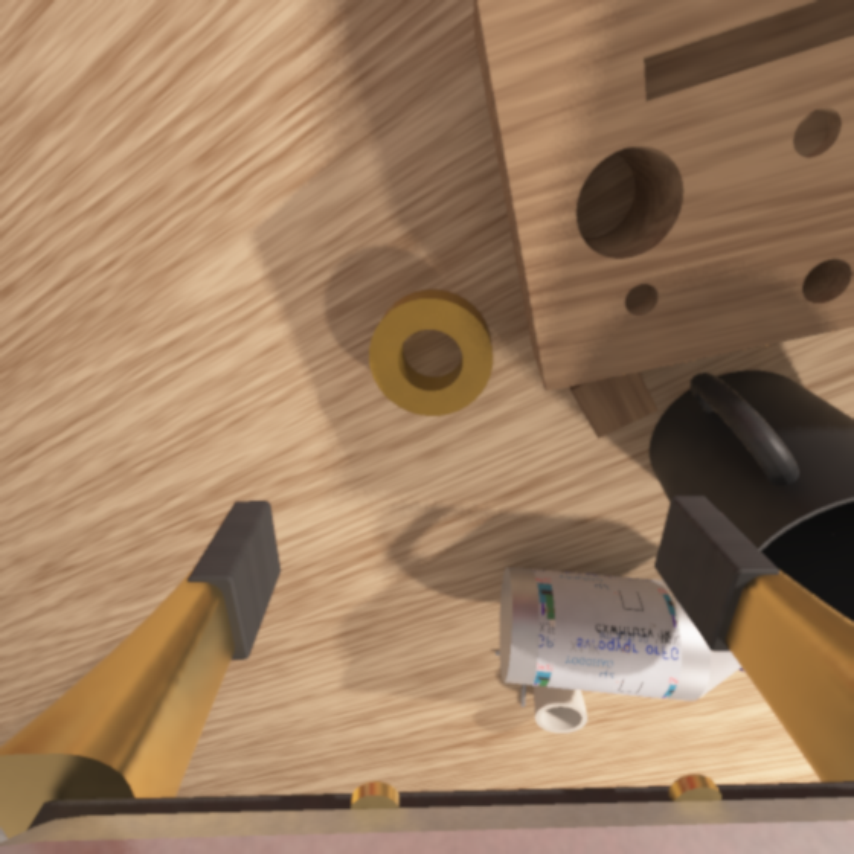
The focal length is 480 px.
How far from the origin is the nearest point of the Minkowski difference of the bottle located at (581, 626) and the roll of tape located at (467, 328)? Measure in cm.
~11.1 centimeters
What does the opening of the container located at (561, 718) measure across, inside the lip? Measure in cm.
~3.0 centimeters
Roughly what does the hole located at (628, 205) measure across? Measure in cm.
~3.5 centimeters
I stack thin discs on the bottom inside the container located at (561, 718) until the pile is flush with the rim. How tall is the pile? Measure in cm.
~2.1 centimeters
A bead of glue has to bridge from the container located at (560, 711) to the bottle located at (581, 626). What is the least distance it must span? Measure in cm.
~5.5 centimeters
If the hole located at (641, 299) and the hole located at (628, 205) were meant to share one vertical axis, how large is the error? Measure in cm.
~3.3 centimeters
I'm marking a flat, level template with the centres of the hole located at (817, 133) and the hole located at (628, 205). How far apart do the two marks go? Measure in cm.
~5.6 centimeters
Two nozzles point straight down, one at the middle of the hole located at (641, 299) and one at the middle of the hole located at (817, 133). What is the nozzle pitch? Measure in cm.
~6.6 centimeters
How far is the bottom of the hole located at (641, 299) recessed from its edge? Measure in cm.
~1.1 centimeters
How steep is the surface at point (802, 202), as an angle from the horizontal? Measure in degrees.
~0°
